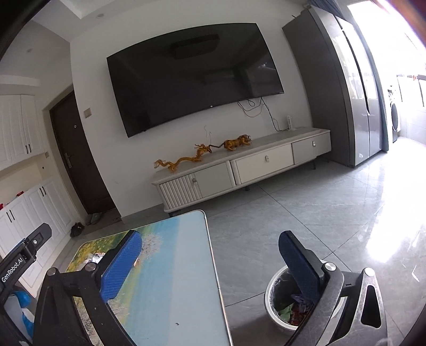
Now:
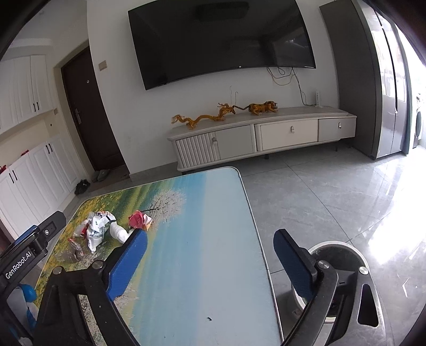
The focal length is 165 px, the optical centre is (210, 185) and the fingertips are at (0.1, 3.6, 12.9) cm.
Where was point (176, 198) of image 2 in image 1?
[156, 240]
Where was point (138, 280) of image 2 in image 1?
[129, 302]
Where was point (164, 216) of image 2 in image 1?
[147, 255]
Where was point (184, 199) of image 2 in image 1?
[162, 241]
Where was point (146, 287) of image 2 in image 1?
[135, 306]
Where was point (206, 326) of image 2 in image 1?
[174, 329]
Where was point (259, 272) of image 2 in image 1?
[213, 290]
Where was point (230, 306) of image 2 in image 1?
[191, 315]
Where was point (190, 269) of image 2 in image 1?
[165, 292]
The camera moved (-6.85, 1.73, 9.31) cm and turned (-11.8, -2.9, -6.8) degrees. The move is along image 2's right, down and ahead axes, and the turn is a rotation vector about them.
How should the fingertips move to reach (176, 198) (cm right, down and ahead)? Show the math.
In image 1: (156, 240)
Lens distortion: too large to triangulate
Depth by eye ~ 38.4 cm
Right of the camera = (x - centre x) * depth / focal length = (176 - 210) * 38.4 / 165 = -7.9 cm
Down from the camera = (y - centre y) * depth / focal length = (198 - 185) * 38.4 / 165 = 3.0 cm
From the fingertips = (right, down, depth) - fingertips = (-7.9, 3.0, 38.4) - (0.1, 3.6, 12.9) = (-8.0, -0.6, 25.5) cm
Between the fingers? no
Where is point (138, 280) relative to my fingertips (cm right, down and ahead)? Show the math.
In image 1: (129, 302)
Lens distortion: too large to triangulate
Depth by eye ~ 21.6 cm
Right of the camera ~ -11.6 cm
Down from the camera ~ 15.5 cm
From the fingertips = (right, down, depth) - fingertips = (-11.6, 15.5, 21.6) - (0.1, 3.6, 12.9) = (-11.7, 11.9, 8.7) cm
Between the fingers? no
